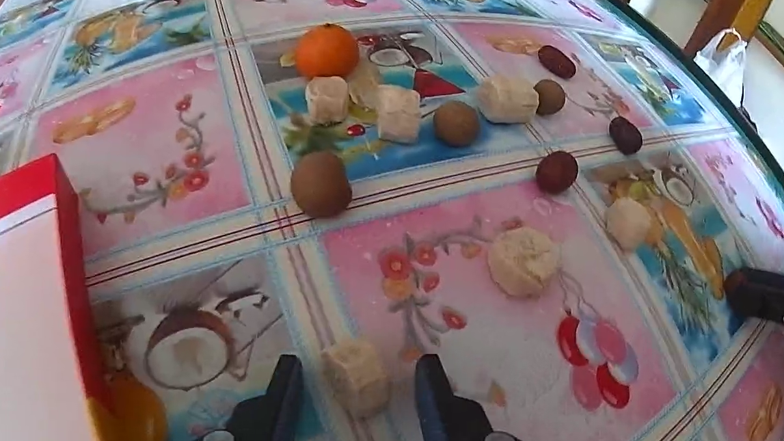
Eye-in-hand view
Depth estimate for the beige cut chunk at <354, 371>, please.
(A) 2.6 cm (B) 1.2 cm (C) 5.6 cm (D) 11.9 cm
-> (D)
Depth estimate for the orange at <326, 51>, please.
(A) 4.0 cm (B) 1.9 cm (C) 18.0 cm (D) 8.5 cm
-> (C)
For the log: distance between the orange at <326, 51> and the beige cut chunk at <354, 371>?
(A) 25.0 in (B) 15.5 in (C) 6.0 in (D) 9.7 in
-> (C)
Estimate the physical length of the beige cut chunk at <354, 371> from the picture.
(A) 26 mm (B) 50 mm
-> (A)
